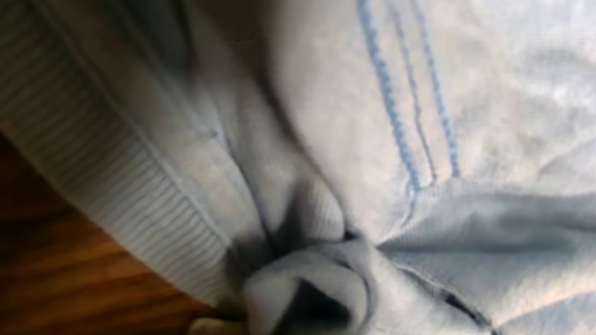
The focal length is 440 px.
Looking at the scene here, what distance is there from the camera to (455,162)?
0.294 feet

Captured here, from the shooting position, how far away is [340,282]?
3.06 inches

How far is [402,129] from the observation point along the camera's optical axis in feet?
0.27

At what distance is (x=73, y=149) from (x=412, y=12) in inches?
2.29

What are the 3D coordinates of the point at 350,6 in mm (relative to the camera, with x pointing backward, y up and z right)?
(-68, 25, 8)

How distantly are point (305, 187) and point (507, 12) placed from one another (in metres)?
0.05

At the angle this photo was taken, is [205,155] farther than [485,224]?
No

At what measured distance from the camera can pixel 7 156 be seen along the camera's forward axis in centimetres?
6.5

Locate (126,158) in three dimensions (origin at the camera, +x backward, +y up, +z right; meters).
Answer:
(-0.068, 0.001, -0.026)

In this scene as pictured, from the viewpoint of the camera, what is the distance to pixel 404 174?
85 millimetres

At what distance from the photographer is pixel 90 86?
0.210 feet

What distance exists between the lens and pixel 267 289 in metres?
0.08

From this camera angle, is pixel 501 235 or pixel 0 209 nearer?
pixel 0 209

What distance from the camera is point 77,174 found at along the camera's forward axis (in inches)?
2.67

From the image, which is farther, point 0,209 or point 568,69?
point 568,69

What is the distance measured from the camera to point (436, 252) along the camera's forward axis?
0.316 feet

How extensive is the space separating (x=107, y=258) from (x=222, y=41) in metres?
0.04

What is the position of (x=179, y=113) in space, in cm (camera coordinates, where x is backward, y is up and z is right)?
(-6.9, 0.8, -1.8)

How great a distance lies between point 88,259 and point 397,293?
0.188ft

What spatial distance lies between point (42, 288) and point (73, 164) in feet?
0.07

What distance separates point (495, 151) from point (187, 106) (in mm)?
64
